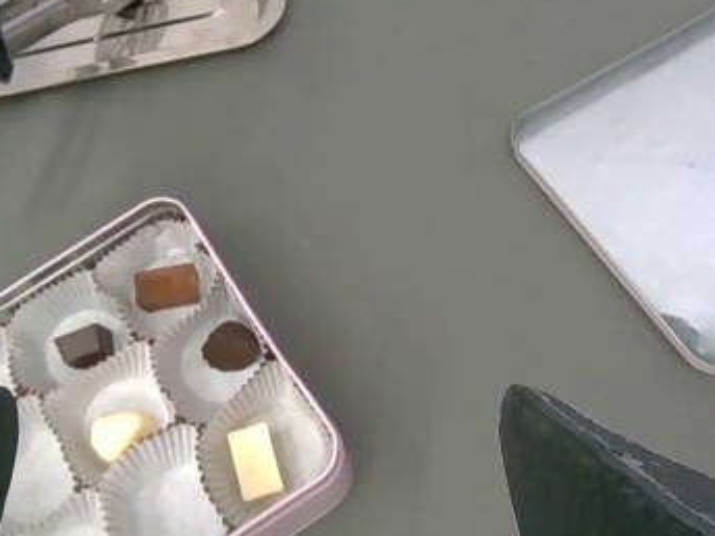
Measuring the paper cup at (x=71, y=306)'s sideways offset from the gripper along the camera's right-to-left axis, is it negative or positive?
Positive
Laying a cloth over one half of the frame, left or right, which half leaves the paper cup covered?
Left
